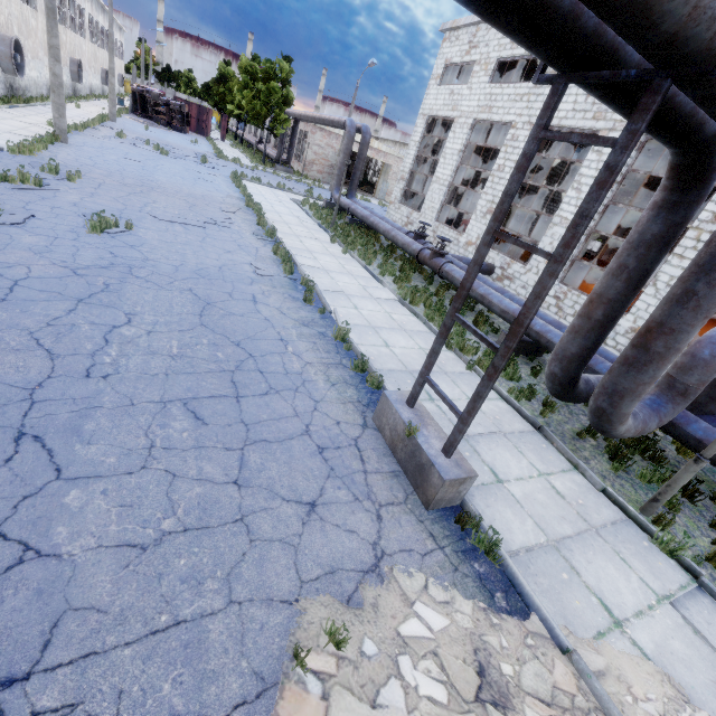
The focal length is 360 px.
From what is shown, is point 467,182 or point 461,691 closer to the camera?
point 461,691

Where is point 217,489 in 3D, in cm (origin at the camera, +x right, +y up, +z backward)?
(-156, -146, -398)

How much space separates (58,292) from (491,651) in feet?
26.7

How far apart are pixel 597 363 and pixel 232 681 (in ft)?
29.5

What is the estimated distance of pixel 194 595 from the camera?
10.1 feet

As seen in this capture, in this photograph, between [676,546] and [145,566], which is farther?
[676,546]

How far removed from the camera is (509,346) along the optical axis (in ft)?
12.8

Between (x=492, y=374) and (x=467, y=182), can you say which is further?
(x=467, y=182)

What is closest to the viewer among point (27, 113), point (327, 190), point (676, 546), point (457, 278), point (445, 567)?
point (445, 567)

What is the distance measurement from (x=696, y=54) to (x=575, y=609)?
525 cm

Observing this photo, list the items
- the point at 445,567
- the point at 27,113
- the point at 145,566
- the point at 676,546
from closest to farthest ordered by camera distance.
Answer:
1. the point at 145,566
2. the point at 445,567
3. the point at 676,546
4. the point at 27,113

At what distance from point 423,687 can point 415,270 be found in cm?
1448

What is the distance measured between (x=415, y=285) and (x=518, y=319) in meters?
9.55

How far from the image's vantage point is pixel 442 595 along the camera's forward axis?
367cm

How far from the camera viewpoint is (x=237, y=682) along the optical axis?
105 inches

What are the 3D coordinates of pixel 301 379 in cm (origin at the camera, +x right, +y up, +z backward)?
(-99, -38, -627)

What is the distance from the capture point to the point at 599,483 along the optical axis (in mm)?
6125

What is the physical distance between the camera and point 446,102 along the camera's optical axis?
20.1 m

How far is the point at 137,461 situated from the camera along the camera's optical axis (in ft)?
13.0

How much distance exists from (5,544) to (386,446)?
4.18 metres

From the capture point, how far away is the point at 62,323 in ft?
18.4

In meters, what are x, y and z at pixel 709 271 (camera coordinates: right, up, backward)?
(4.49, 1.11, -4.57)

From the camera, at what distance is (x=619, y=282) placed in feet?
18.0
